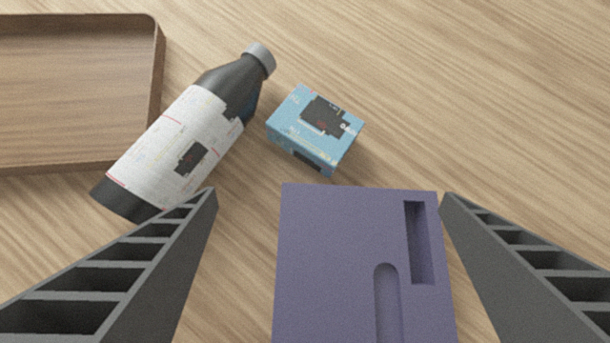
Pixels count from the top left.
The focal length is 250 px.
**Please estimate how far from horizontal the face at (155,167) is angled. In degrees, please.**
19

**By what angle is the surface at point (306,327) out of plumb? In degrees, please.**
90

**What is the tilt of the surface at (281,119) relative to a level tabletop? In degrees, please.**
0

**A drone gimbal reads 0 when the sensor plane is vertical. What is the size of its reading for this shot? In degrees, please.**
70

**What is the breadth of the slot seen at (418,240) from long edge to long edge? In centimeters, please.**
1.8

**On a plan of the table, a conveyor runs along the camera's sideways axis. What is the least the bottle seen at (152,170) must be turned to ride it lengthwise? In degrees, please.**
59

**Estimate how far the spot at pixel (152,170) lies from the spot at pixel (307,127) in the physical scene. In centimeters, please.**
11.4

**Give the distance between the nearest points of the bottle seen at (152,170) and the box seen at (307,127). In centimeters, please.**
1.4

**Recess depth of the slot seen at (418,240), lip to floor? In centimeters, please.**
1.7

